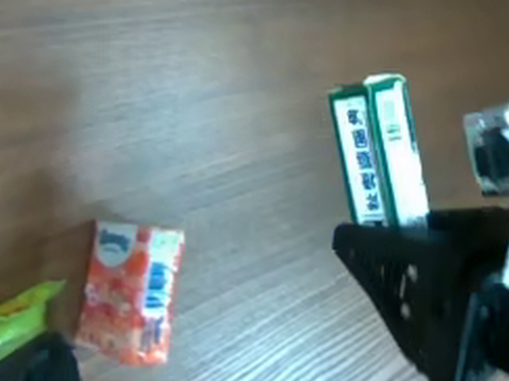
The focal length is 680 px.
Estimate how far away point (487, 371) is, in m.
0.304
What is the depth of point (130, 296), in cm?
35.5
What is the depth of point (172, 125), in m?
0.432
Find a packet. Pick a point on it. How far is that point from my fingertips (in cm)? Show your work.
Where the fingertips would meet: at (309, 366), depth ≈ 9.5 cm
Packet: at (136, 250), depth ≈ 36.1 cm
Ahead = object depth - fingertip depth = 36.1 - 9.5 = 26.6 cm
Right of the fingertips ≈ -9.5 cm
Down from the fingertips ≈ 3.2 cm
Straight-line distance = √(ahead² + right² + down²) = √(26.6² + (-9.5)² + 3.2²) = 28.4 cm
